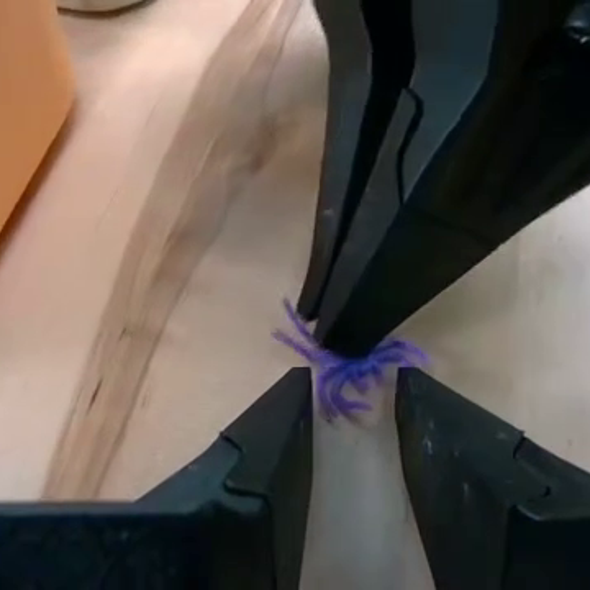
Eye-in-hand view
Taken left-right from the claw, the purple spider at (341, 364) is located 0.3 cm to the left.
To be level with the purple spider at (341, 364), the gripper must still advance 0.8 cm.
